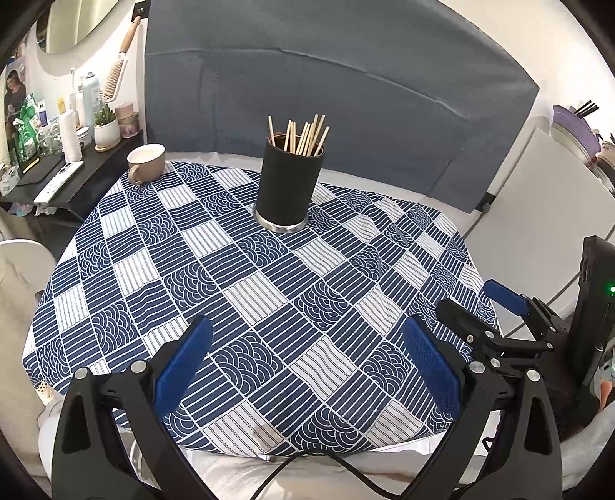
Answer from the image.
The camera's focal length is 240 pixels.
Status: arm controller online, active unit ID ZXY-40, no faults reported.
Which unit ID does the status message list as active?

The active unit ID is ZXY-40.

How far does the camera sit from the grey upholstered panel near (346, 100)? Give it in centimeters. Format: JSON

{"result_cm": 50.5}

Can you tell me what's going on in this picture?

A table with a patterned cloth holds a mug and a black container of thin sticks, with black robotic grippers in the foreground and a cluttered side surface on the left.

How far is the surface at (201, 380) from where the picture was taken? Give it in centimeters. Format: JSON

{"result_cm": 25.0}

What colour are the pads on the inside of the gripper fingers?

The pads are blue.

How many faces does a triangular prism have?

Five faces

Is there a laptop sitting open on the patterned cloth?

No, there is no laptop on the cloth.

